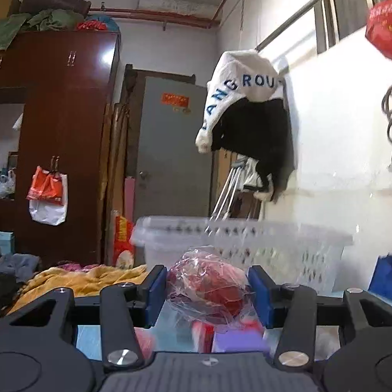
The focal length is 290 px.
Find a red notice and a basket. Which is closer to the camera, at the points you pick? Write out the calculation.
Red notice: at (174, 100), depth ≈ 273.2 cm
Basket: at (246, 241), depth ≈ 30.3 cm
Compare the depths: 30.3 < 273.2
Answer: basket
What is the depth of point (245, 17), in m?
2.13
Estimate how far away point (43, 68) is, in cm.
206.9
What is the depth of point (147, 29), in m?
2.80
